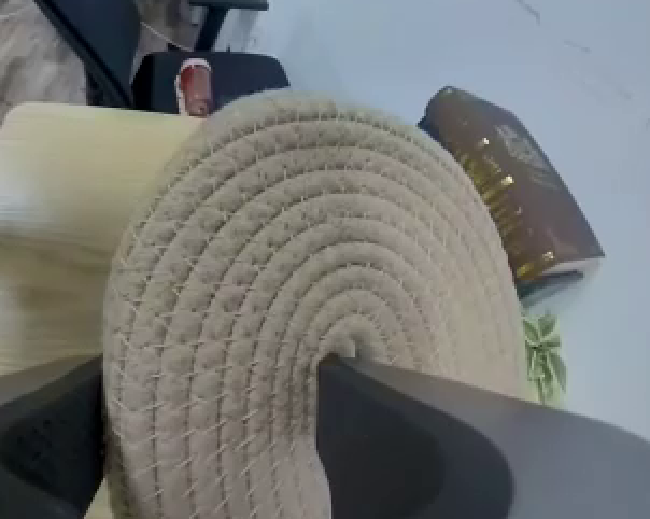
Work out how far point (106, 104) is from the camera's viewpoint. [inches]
17.9 inches
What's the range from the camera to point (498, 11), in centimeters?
41.6 centimeters
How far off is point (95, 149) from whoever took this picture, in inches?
8.9 inches
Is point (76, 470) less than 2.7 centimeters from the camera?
nope
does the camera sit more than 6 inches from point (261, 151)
nope
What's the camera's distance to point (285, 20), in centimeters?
97.2 centimeters
